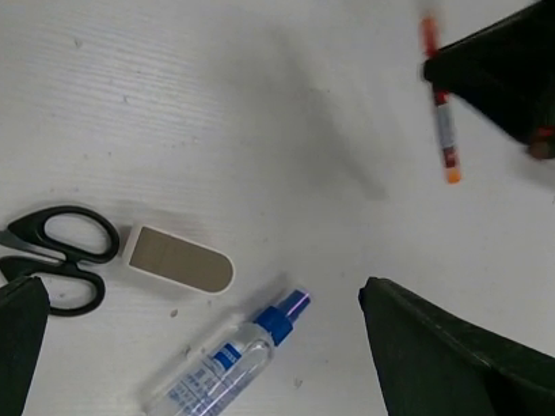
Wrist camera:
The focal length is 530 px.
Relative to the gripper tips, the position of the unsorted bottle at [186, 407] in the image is lower.
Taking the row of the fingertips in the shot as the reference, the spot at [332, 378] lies below it.
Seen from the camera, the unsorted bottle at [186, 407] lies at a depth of 320 mm.
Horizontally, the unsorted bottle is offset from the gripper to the left.
